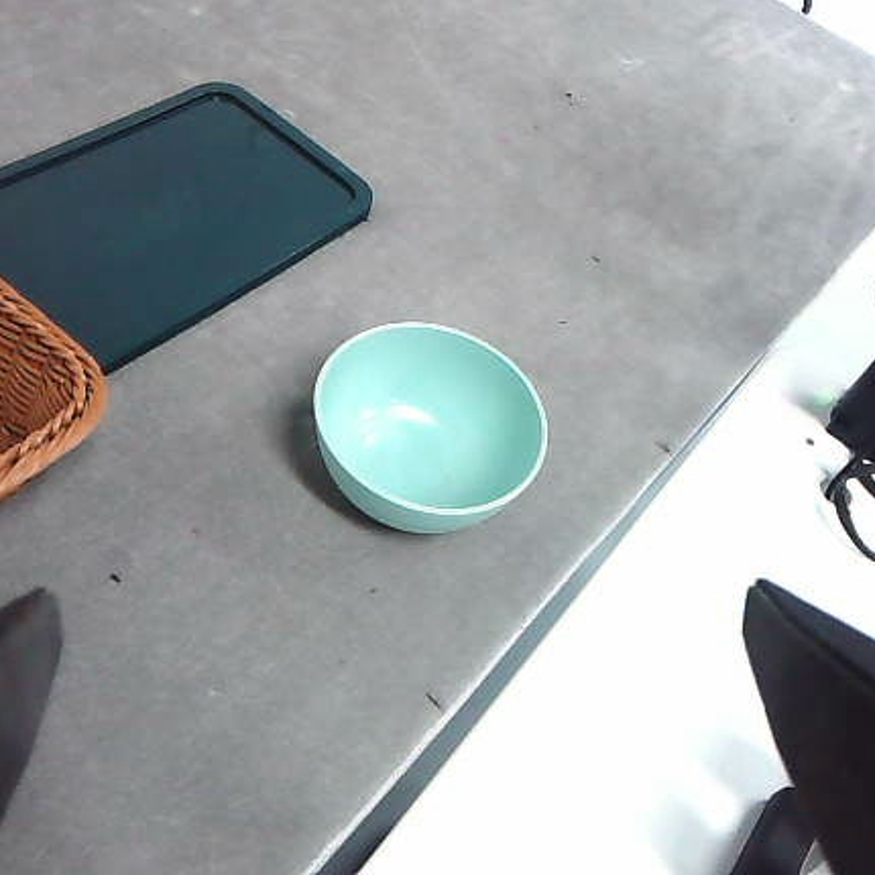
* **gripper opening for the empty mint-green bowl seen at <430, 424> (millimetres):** 118
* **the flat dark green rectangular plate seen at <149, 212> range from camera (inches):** 23
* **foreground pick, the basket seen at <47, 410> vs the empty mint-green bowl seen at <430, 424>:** basket
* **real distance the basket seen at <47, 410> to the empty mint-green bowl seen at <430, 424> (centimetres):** 20
